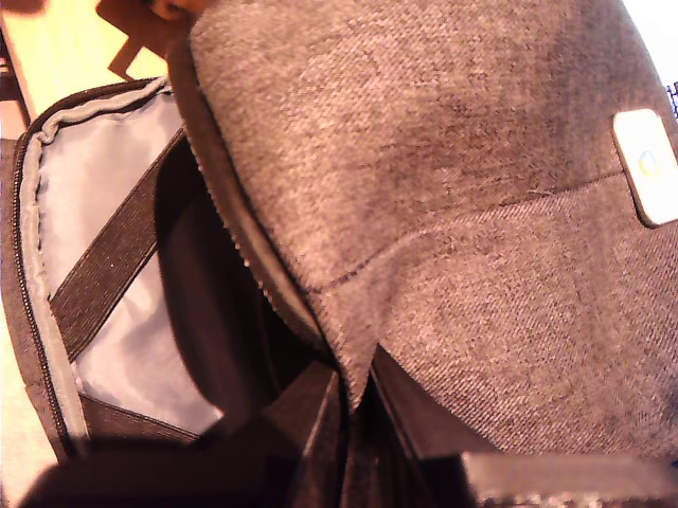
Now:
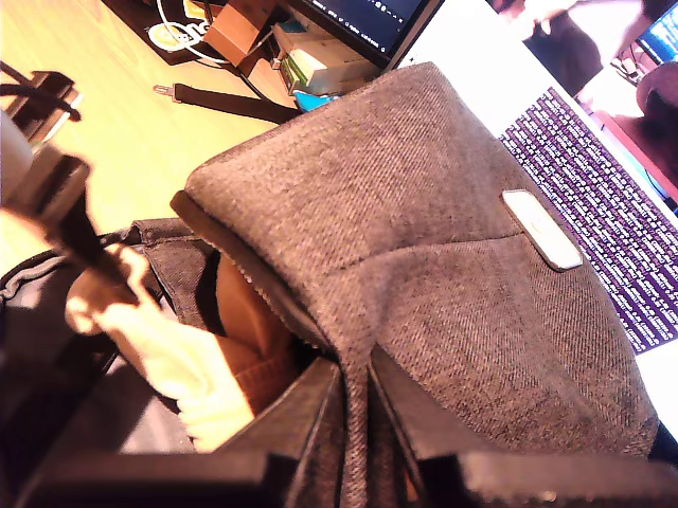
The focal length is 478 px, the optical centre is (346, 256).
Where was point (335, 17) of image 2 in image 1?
out of view
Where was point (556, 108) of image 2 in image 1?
out of view
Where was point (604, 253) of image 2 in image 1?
out of view
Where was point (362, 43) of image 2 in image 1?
out of view
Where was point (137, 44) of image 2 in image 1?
out of view
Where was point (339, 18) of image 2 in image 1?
out of view
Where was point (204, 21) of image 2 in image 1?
out of view
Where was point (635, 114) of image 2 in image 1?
out of view
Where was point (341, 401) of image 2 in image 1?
on the gripper
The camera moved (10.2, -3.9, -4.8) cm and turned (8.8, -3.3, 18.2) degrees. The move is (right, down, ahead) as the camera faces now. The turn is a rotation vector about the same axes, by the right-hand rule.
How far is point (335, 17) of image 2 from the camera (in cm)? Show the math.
Match in image 1: out of view, so can't triangulate
Depth by eye ≈ 59.9 cm
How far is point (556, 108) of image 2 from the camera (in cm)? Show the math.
Match in image 1: out of view, so can't triangulate
Depth by eye ≈ 49.9 cm
